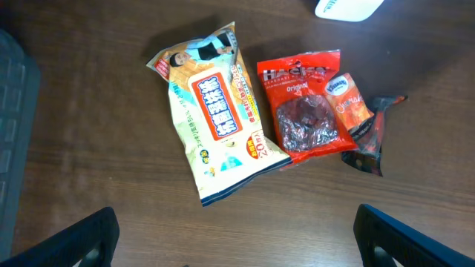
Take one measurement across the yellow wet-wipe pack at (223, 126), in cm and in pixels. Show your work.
Actual size ≈ 20.2 cm
Endpoints: (188, 42), (246, 182)
Apparent size = √((246 − 188)² + (182 − 42)²) = 152 px
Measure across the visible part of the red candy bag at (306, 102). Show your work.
Actual size ≈ 14.3 cm
Endpoints: (297, 54), (317, 156)
Apparent size = √((317 − 297)² + (156 − 54)²) = 104 px
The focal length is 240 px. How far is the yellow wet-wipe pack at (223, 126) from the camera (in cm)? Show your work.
Depth = focal length × actual size ÷ apparent size = 240 × 20.2 ÷ 152 = 31.9 cm
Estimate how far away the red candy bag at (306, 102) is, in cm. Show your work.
Depth = focal length × actual size ÷ apparent size = 240 × 14.3 ÷ 104 = 33.0 cm
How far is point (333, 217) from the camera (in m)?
0.363
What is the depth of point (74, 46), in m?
0.345
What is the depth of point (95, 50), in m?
0.347
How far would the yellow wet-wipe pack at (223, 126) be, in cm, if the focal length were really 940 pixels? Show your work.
Depth = focal length × actual size ÷ apparent size = 940 × 20.2 ÷ 152 = 124.9 cm
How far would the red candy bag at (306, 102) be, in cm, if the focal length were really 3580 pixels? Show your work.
Depth = focal length × actual size ÷ apparent size = 3580 × 14.3 ÷ 104 = 492.2 cm
